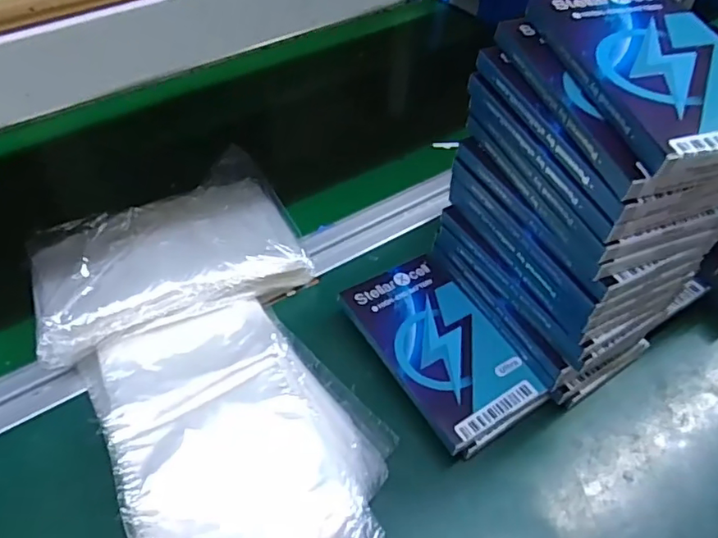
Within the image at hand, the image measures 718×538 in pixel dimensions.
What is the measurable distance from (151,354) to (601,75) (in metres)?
0.311

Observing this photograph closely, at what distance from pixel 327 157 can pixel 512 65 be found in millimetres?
587

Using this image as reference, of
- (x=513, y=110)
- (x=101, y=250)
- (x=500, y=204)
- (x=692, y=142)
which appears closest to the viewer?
(x=692, y=142)

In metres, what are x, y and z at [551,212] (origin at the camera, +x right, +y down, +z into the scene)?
(0.101, -0.030, 0.294)

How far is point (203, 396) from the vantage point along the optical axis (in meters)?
0.347

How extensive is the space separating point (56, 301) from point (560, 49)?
337 millimetres

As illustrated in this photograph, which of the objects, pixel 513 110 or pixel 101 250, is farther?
pixel 101 250

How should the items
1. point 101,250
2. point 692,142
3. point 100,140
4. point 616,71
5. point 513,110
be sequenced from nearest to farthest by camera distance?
point 692,142 → point 616,71 → point 513,110 → point 101,250 → point 100,140

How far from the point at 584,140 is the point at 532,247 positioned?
0.247 ft

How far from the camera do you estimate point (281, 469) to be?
326mm

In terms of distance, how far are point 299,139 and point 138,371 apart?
19.61 inches

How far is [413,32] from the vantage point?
78.6 centimetres

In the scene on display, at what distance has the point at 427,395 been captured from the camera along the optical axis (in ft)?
1.144

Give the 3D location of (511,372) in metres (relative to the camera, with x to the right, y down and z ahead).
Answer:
(0.098, 0.067, 0.360)

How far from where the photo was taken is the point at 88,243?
398 mm

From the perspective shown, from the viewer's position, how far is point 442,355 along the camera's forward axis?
1.194 ft

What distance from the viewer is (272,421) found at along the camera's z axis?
34.0cm

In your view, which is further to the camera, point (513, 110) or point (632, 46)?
point (513, 110)

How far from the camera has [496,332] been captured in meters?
0.378

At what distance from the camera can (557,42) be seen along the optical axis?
0.288 metres

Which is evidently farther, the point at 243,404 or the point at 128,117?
the point at 128,117

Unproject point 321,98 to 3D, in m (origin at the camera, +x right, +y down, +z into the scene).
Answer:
(-0.052, -0.233, 0.761)

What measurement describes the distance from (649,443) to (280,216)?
30.6 cm
